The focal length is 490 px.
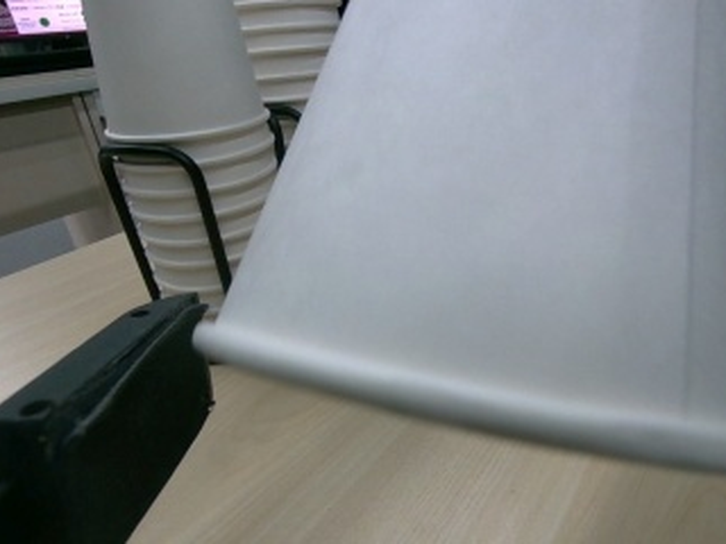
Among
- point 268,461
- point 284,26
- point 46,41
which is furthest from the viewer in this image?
point 46,41

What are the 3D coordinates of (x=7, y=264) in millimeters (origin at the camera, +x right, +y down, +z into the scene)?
(-1069, -24, 1579)

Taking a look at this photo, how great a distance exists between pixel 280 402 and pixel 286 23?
0.734ft

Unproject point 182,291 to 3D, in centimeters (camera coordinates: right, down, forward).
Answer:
(-10.3, 1.1, 29.4)

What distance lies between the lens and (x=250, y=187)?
0.911ft

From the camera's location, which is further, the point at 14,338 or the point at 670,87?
the point at 14,338

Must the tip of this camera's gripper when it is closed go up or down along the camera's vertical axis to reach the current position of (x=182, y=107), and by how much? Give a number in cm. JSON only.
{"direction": "up", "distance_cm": 8.8}

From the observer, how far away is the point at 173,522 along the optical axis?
211 millimetres

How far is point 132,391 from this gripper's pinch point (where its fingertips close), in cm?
6.6

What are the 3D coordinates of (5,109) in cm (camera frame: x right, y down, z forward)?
(-99.4, -45.4, 146.0)

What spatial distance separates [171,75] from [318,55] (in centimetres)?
11.0

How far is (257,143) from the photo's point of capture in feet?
0.907

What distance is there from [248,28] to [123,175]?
11.3 cm

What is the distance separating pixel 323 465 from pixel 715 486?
16.6 centimetres

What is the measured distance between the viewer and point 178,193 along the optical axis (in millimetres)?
262

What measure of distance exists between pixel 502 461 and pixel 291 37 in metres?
0.269

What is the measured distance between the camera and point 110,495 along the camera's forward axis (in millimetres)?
69

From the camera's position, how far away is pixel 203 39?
24.5 cm

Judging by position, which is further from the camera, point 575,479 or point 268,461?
point 268,461

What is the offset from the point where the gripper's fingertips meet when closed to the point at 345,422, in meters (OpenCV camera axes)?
(-0.028, 0.068, 0.135)

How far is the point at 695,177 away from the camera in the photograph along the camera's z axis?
0.061 meters

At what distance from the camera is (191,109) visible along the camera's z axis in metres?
0.250

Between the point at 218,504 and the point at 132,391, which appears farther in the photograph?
the point at 218,504

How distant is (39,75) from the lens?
1.428 m

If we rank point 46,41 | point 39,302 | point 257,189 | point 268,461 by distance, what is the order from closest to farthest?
1. point 268,461
2. point 257,189
3. point 39,302
4. point 46,41

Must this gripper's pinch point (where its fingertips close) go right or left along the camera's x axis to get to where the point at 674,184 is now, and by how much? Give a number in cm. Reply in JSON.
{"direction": "right", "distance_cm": 2.1}
